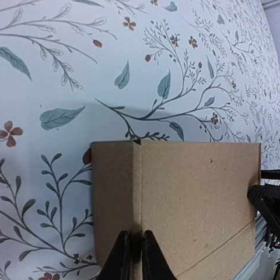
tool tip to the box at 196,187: 5 centimeters.
